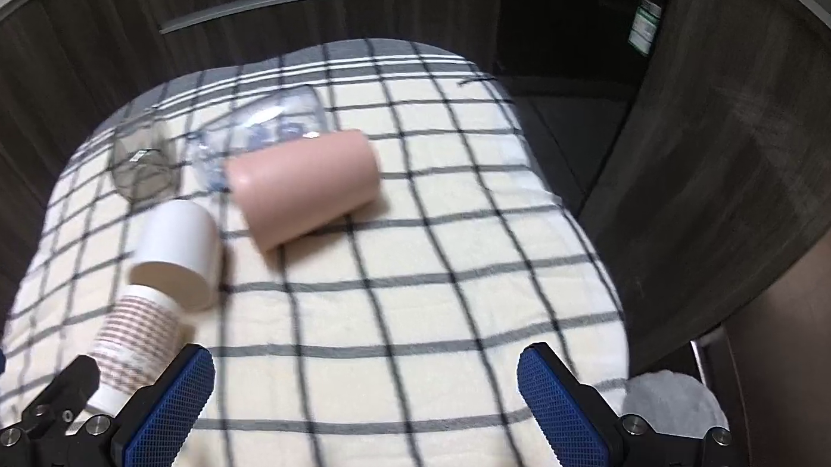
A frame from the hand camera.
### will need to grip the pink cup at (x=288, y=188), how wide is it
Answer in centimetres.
That'd be about 6.4 centimetres.

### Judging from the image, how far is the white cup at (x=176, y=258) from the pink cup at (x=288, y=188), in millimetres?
Just about 88 millimetres.

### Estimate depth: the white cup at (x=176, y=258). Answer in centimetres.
It's 21.1 centimetres away.

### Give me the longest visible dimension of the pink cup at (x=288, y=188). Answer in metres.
That's around 0.102 metres.

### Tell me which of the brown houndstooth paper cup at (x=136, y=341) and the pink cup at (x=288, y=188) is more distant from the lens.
Probably the pink cup.

